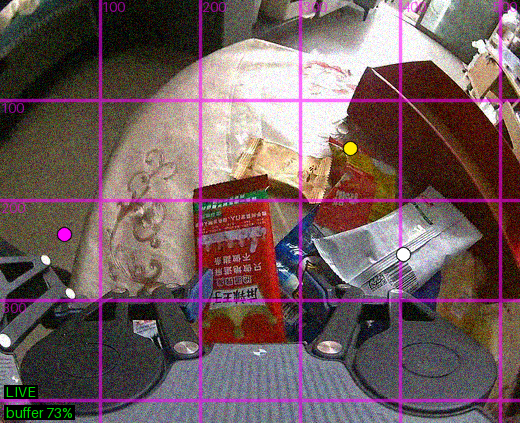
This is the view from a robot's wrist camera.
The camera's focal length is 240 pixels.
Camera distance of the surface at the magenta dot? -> approximately 0.424m
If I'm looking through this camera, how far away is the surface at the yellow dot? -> approximately 0.210m
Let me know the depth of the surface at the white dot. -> approximately 0.138m
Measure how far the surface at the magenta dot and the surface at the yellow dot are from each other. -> approximately 0.582m
